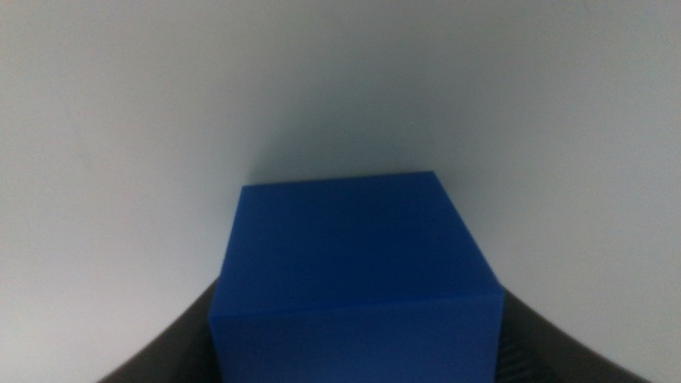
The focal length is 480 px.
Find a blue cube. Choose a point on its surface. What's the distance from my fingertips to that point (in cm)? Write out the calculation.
Where the fingertips would meet: at (356, 316), depth ≈ 11.9 cm
Blue cube: at (358, 298), depth ≈ 8.1 cm
Forward = object depth - fingertip depth = 8.1 - 11.9 = -3.8 cm
Right of the fingertips ≈ -0.1 cm
Down from the fingertips ≈ -1.3 cm
Total distance = √(forward² + right² + down²) = √((-3.8)² + (-0.1)² + (-1.3)²) = 4.0 cm
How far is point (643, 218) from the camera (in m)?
0.147
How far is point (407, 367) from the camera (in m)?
0.086
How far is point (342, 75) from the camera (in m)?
0.115
